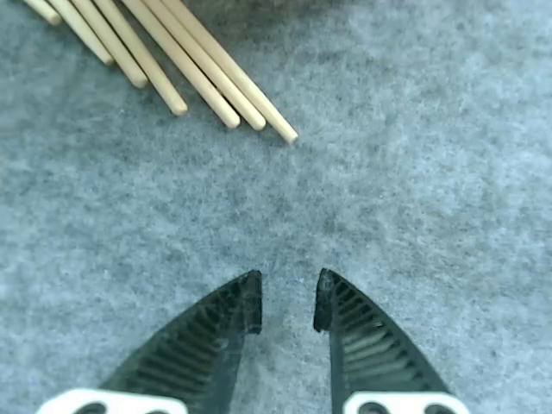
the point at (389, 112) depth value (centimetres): 14.9
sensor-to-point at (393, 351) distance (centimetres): 9.3
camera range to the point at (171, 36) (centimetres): 14.5
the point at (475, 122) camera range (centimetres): 14.9
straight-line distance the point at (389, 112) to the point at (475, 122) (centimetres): 3.3
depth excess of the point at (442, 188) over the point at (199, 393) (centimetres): 6.6
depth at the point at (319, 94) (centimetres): 14.9
